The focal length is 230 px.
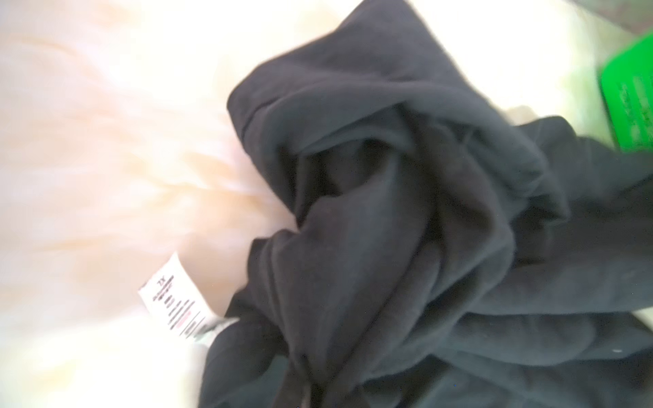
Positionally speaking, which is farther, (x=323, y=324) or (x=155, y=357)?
(x=155, y=357)

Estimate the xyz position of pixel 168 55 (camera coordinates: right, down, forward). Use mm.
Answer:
(-88, -81, 135)

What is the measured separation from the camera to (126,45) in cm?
12.8

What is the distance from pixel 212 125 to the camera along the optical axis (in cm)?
13.9

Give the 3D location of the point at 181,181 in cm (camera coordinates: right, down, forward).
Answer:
(-7.9, -1.2, 13.1)

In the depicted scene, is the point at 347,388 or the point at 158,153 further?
the point at 158,153

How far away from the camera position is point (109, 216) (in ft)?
0.389

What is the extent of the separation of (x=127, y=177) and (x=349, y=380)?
0.457ft

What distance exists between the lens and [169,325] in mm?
122

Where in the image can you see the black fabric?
(423, 212)

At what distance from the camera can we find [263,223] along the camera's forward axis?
0.143 m

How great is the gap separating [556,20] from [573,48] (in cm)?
3.9

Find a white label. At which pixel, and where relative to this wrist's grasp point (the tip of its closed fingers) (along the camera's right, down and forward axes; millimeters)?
(177, 296), offset (-76, -4, 30)

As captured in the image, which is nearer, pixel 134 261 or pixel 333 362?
pixel 333 362

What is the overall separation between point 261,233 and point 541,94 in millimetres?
331

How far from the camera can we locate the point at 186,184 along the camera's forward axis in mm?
131

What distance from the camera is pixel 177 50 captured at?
0.447ft

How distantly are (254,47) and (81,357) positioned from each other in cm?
18.6

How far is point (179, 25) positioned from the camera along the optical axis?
0.138 meters
